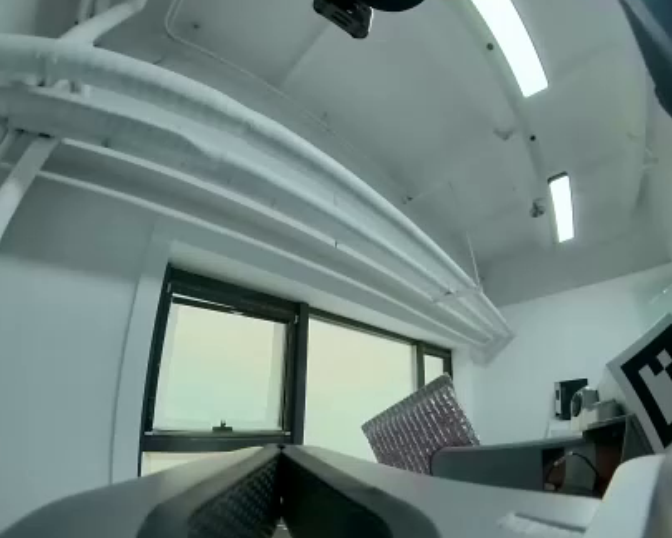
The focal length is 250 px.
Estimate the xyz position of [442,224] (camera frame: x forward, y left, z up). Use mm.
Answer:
(3270, -1356, 584)

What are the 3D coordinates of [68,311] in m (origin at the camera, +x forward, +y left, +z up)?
(0.565, 0.925, -0.096)

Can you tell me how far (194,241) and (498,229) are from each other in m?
3.614

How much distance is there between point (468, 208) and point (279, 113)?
230.9 cm

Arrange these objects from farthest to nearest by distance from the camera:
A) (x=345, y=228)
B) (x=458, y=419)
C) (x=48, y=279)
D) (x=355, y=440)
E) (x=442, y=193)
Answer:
(x=442, y=193) → (x=355, y=440) → (x=345, y=228) → (x=48, y=279) → (x=458, y=419)

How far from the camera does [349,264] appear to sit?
1.730 m

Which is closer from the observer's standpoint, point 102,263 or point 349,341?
point 102,263

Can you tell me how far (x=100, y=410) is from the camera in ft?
1.698

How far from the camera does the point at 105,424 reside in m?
0.510

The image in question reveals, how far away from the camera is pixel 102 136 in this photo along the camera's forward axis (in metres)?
0.613

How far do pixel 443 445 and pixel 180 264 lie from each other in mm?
1342

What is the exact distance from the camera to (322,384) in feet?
5.392

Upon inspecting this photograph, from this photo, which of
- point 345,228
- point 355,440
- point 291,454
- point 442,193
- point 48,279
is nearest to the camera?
point 291,454

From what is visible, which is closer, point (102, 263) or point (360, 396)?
point (102, 263)

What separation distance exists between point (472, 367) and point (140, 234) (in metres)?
3.727

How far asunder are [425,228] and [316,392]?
2197 mm

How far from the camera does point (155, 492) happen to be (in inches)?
1.60

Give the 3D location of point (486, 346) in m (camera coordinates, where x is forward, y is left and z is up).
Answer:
(3.657, -2.405, -1.086)

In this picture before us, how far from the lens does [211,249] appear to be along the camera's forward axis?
3.518 feet

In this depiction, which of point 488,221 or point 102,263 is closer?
point 102,263

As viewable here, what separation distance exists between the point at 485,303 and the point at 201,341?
2.474 m

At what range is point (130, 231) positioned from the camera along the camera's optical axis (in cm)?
83.9

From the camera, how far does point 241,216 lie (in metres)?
1.249
